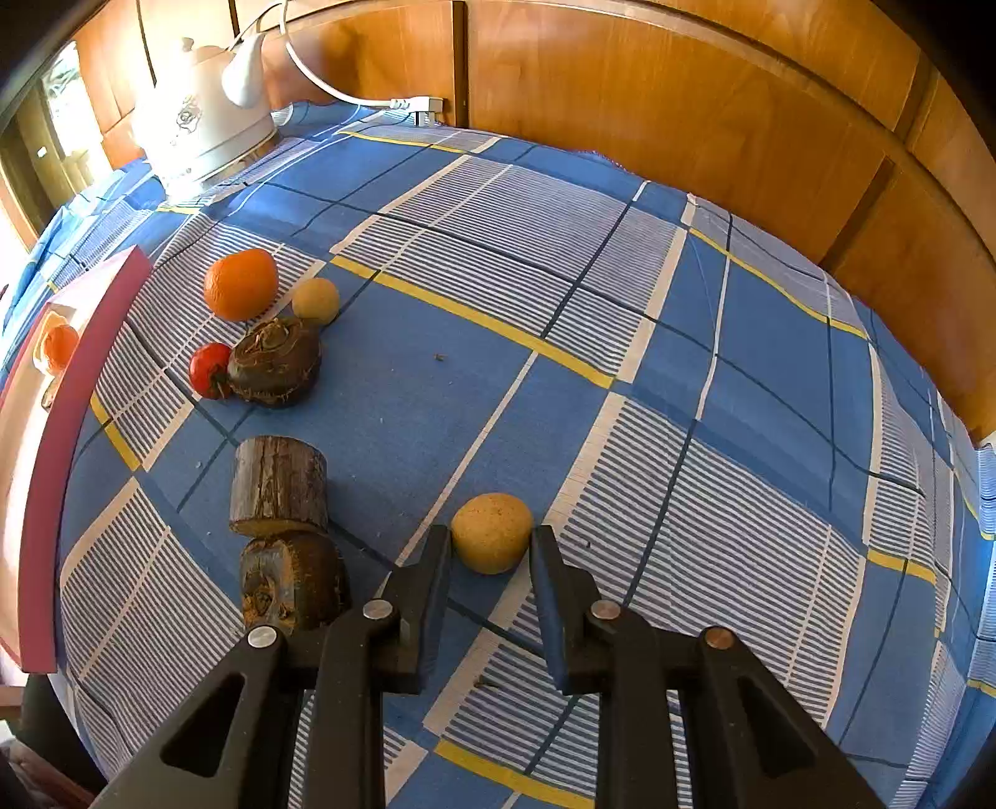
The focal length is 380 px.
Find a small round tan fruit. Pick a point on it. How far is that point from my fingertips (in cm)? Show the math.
Where the fingertips would meet: at (492, 540), depth ≈ 12.9 cm
Small round tan fruit: at (492, 526), depth ≈ 11.5 cm
Ahead = object depth - fingertip depth = 11.5 - 12.9 = -1.4 cm
Right of the fingertips ≈ 0.0 cm
Down from the fingertips ≈ -0.9 cm
Distance = sqrt(ahead^2 + right^2 + down^2) = sqrt((-1.4)^2 + 0.0^2 + (-0.9)^2) = 1.7 cm
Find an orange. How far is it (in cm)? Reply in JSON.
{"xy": [240, 282], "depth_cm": 14.5}
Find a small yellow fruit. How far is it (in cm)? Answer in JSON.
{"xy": [316, 299], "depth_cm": 15.6}
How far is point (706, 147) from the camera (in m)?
0.213
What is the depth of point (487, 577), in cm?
12.5
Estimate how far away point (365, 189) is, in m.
0.221
